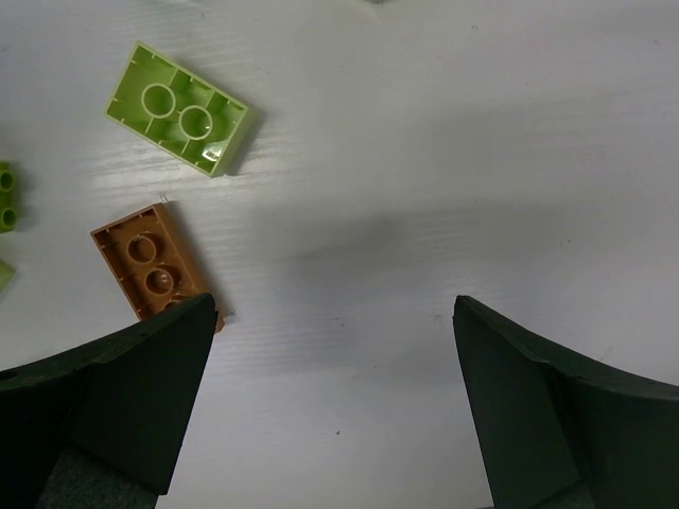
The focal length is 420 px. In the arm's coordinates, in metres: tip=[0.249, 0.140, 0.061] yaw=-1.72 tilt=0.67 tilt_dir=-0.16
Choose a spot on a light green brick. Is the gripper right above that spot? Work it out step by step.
Light green brick: at (161, 101)
Going straight down, the gripper lands at: (336, 270)
Gap right in the image ≈ -0.069 m
Gap up in the image ≈ 0.074 m
Image right, in the arm's axes = (cos(yaw), sin(yaw)) = (cos(-1.72), sin(-1.72)) = (-0.149, -0.989)
Image up, in the arm's axes = (-sin(yaw), cos(yaw)) = (0.989, -0.149)
Move = gap right × image right + gap up × image up = -0.069 × (-0.149, -0.989) + 0.074 × (0.989, -0.149) = (0.083, 0.057) m
Target = tip + move = (0.249, 0.140) + (0.083, 0.057) = (0.332, 0.197) m
Distance to move = √(0.083² + 0.057²) = 0.101 m
Lined up (within 0.02 m)? 0.101 ≥ 0.02, so no
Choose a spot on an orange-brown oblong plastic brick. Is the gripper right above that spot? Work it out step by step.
Orange-brown oblong plastic brick: at (142, 246)
Going straight down, the gripper lands at: (336, 270)
Gap right in the image ≈ -0.086 m
Gap up in the image ≈ 0.013 m
Image right, in the arm's axes = (cos(yaw), sin(yaw)) = (cos(-1.72), sin(-1.72)) = (-0.149, -0.989)
Image up, in the arm's axes = (-sin(yaw), cos(yaw)) = (0.989, -0.149)
Move = gap right × image right + gap up × image up = -0.086 × (-0.149, -0.989) + 0.013 × (0.989, -0.149) = (0.026, 0.083) m
Target = tip + move = (0.249, 0.140) + (0.026, 0.083) = (0.275, 0.223) m
Distance to move = √(0.026² + 0.083²) = 0.087 m
Lined up (within 0.02 m)? 0.087 ≥ 0.02, so no
